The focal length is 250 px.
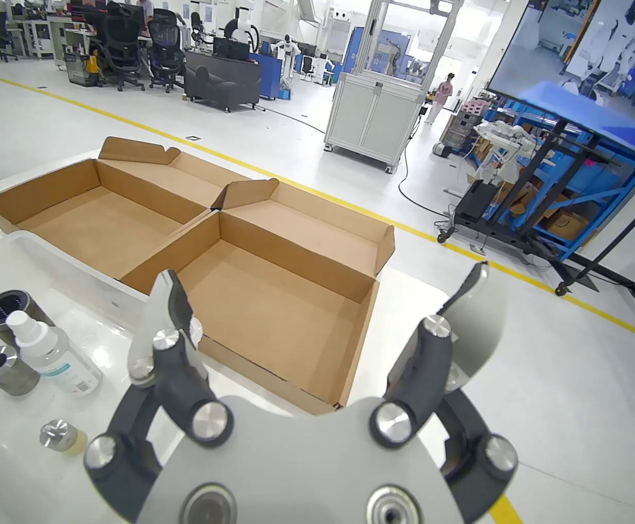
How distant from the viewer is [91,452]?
61 mm

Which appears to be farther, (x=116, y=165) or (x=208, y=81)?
(x=208, y=81)

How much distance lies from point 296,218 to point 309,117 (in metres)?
3.868

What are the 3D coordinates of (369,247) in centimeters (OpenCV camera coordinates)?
(11.4, -3.2, 55.7)

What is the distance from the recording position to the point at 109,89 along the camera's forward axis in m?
2.931

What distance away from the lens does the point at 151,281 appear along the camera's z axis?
1.187 feet

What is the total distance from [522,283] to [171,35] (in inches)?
198.67

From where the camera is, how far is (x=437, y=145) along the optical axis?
12.176 ft

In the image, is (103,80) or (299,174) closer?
(299,174)

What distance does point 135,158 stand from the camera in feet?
1.872

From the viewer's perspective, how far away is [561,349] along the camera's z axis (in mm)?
1359

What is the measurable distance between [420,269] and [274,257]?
133.0 cm

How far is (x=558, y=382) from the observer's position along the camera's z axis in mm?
1185

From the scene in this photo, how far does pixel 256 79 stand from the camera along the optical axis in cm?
329.4

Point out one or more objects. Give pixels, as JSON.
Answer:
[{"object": "bearing", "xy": [11, 311]}]

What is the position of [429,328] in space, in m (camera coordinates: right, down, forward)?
(0.038, 0.023, 0.085)

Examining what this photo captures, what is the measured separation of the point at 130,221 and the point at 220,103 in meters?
3.446

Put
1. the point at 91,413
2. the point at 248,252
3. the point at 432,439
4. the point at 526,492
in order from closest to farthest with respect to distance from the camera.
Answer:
the point at 91,413 → the point at 432,439 → the point at 248,252 → the point at 526,492
